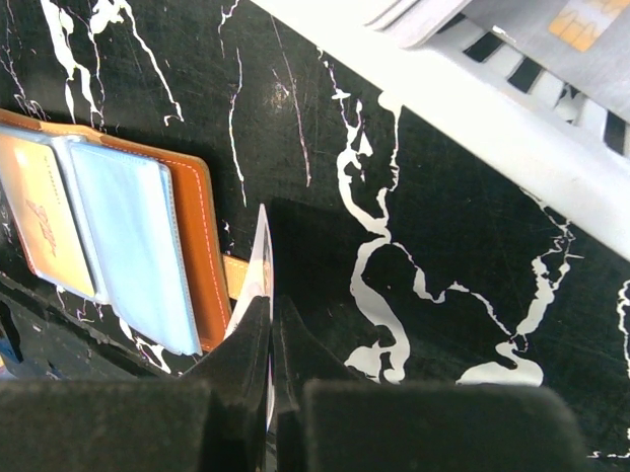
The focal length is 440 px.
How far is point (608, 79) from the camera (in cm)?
8.3
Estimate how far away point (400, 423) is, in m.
0.032
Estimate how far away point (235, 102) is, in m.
0.146
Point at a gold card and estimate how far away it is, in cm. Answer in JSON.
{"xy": [24, 159], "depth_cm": 21.3}
